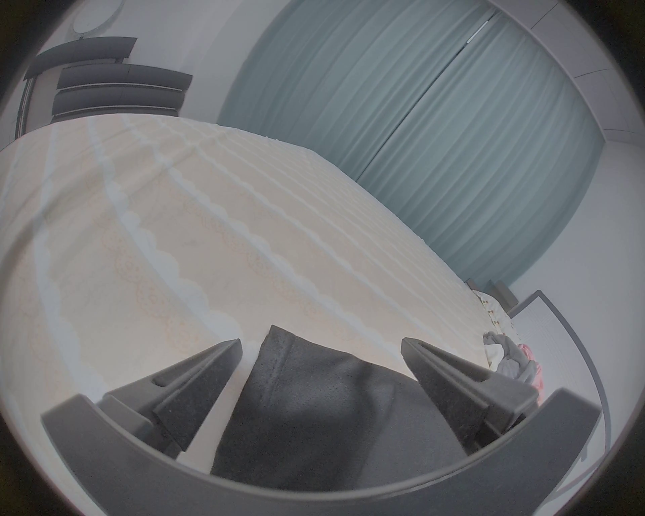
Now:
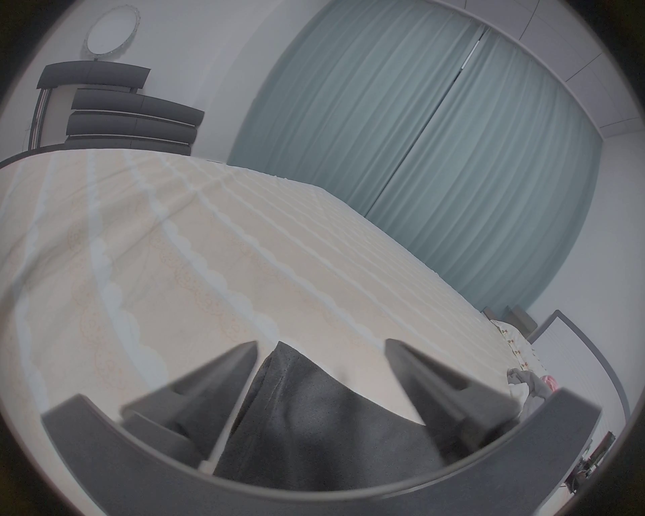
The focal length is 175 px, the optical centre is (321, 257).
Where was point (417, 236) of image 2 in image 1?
[407, 203]
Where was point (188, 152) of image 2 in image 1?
[176, 118]
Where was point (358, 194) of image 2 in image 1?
[350, 157]
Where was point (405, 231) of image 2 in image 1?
[396, 198]
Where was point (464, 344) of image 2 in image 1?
[442, 298]
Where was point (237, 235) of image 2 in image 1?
[234, 181]
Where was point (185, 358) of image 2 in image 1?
[194, 260]
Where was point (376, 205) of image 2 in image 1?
[368, 170]
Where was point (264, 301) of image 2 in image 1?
[258, 228]
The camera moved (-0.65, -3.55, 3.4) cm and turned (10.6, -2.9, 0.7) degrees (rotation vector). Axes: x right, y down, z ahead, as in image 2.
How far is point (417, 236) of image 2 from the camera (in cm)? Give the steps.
Same point in image 1: (407, 203)
Lens distortion: too large to triangulate
Depth by eye ≈ 120.5 cm
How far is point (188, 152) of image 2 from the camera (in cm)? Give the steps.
Same point in image 1: (176, 118)
Lens distortion: too large to triangulate
Depth by eye ≈ 127.4 cm
